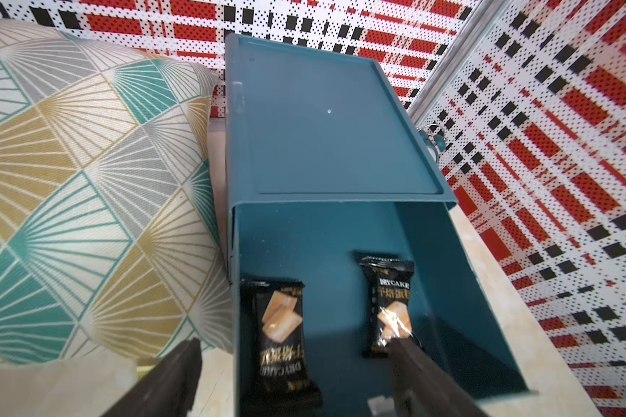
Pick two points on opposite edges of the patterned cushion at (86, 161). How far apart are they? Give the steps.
Real size: about 32.2 cm
Opposite edges: (86, 40), (86, 353)
Apparent size = 353 - 40 = 313 px
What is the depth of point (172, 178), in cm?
26.0
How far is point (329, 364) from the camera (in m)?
0.186
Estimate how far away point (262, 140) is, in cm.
19.0
